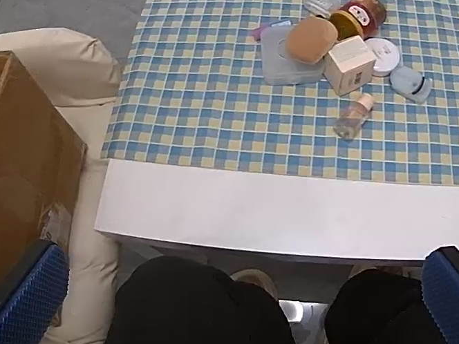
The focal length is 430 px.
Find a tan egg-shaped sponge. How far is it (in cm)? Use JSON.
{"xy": [311, 39], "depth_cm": 53.7}
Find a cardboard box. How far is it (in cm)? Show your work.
Location: (350, 63)
Edge pixels: (337, 42), (360, 85)
Span in the image = sqrt((360 - 337)**2 + (85 - 42)**2) = 49 px
Actual span ~ 6.3 cm
Depth = focal length * actual span / span in the image = 430 * 6.3 / 49 = 55.3 cm
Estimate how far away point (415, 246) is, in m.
0.455
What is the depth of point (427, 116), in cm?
52.0
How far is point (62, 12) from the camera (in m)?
1.357
